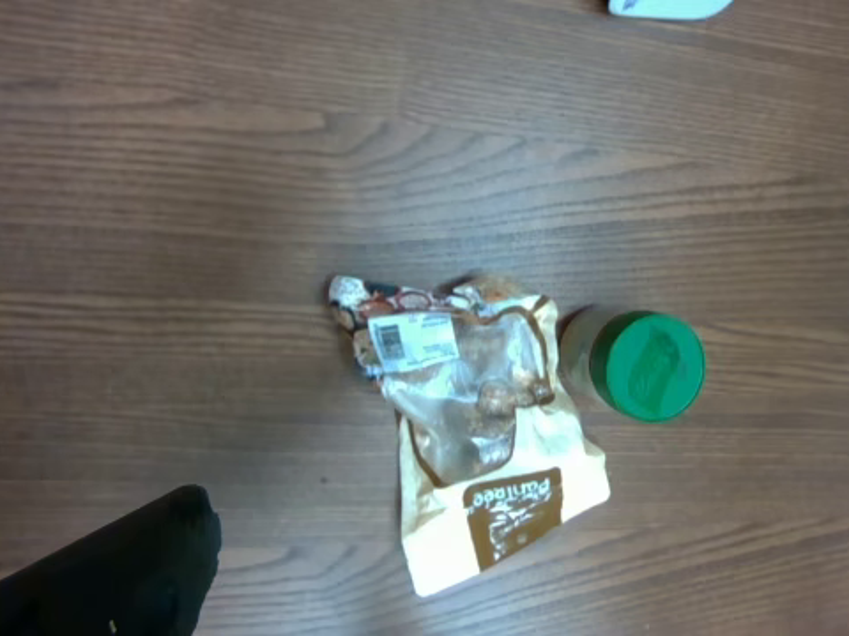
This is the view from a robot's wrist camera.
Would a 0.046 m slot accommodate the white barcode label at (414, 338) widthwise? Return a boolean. true
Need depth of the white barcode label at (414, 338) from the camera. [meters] approximately 0.346 m
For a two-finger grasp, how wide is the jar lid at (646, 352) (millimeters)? approximately 69 mm
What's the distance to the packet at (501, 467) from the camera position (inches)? approximately 14.6 in
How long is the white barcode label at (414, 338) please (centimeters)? approximately 4.8 cm
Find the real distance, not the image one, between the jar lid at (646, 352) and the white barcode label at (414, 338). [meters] approximately 0.138 m
